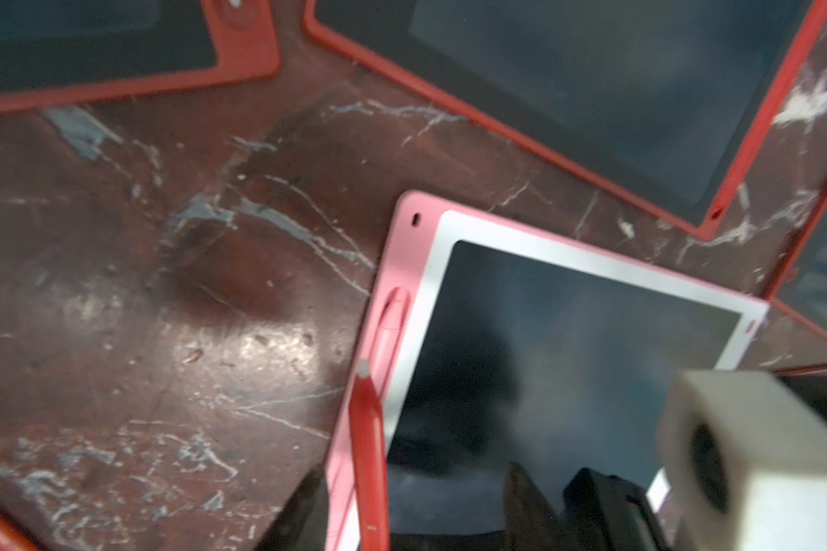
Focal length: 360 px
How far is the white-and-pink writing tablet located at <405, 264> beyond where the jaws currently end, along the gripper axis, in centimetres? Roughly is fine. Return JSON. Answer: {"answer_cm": 6}
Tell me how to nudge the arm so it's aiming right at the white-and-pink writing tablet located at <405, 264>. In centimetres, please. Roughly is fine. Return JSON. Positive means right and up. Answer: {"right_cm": 0, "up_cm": 3}
